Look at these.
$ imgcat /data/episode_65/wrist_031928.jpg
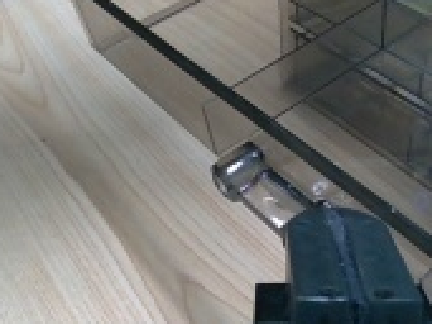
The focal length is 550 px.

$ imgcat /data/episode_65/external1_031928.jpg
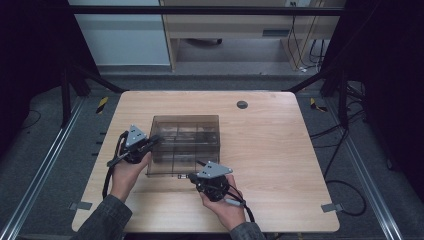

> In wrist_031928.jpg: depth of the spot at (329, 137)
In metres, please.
0.244 m.
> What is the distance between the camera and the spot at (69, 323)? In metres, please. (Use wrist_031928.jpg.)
0.198 m.
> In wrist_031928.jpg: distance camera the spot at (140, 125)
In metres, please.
0.277 m.
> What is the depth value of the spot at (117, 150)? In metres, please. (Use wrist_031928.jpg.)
0.265 m.
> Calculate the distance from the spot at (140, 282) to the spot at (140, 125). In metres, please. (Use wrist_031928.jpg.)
0.094 m.
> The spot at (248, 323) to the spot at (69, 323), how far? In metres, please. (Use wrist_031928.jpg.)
0.064 m.
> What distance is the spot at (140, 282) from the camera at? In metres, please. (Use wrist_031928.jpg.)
0.207 m.
